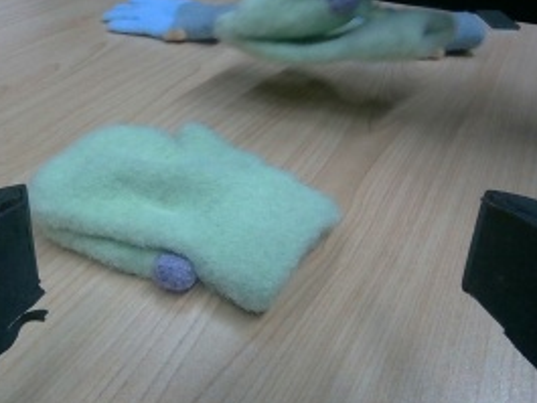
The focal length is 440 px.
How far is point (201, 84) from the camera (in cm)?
28.8
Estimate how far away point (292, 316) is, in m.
0.15
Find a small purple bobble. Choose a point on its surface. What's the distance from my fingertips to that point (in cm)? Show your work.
Where the fingertips would meet: pixel (248, 213), depth ≈ 11.2 cm
Small purple bobble: pixel (175, 276), depth ≈ 15.0 cm
Ahead = object depth - fingertip depth = 15.0 - 11.2 = 3.8 cm
Right of the fingertips ≈ -2.1 cm
Down from the fingertips ≈ 2.4 cm
Distance = √(ahead² + right² + down²) = √(3.8² + (-2.1)² + 2.4²) = 5.0 cm
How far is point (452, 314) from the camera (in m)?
0.15
